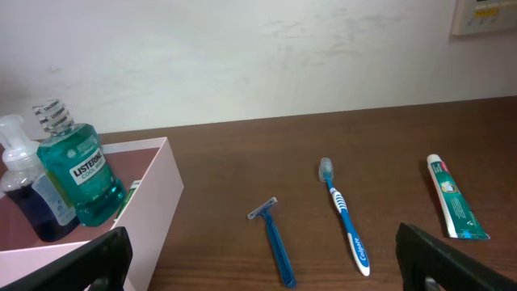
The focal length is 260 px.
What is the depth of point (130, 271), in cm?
24.9
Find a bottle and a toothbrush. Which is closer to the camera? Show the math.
Bottle: at (70, 154), depth ≈ 32.4 cm
Toothbrush: at (325, 165), depth ≈ 39.0 cm
Depths: 32.4 < 39.0
Answer: bottle
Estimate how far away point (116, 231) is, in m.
0.089
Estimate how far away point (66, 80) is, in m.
0.632
